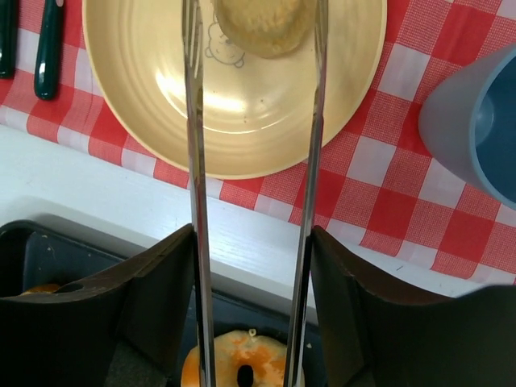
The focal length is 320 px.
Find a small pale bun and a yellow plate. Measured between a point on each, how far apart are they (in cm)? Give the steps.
Small pale bun: at (268, 28), depth ≈ 19.1 cm
Yellow plate: at (259, 100), depth ≈ 23.3 cm
Difference in the image plane ≈ 3.3 cm
Depth difference = 23.3 - 19.1 = 4.2 cm
Straight-line distance = sqrt(difference in the image plane^2 + depth difference^2) = sqrt(3.3^2 + 4.2^2) = 5.3 cm
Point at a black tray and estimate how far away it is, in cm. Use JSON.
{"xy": [43, 255], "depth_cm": 30.0}
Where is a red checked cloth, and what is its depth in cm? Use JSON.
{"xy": [388, 199], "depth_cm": 23.5}
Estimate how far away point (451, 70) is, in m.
0.214
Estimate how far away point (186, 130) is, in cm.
24.0
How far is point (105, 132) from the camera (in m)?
0.249
